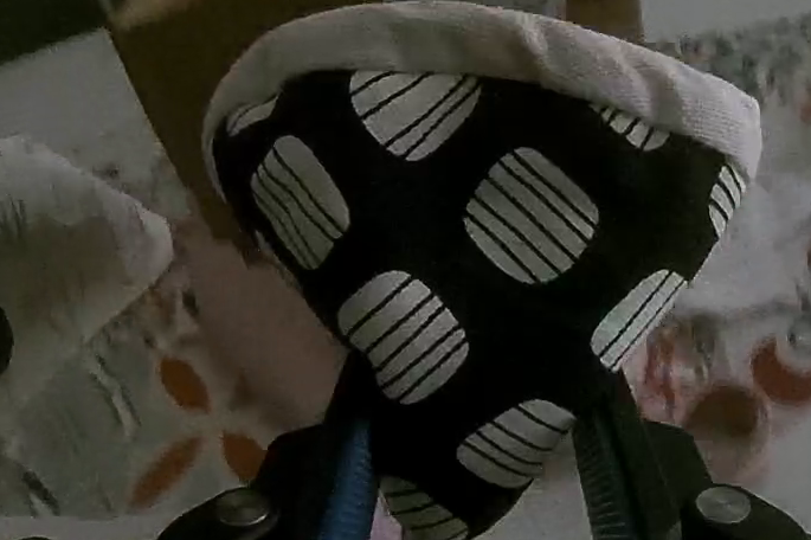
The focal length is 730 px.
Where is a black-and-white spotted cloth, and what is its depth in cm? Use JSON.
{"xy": [489, 197], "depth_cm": 9.5}
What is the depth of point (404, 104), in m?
0.096
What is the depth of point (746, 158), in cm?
9.4
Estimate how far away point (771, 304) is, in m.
0.296
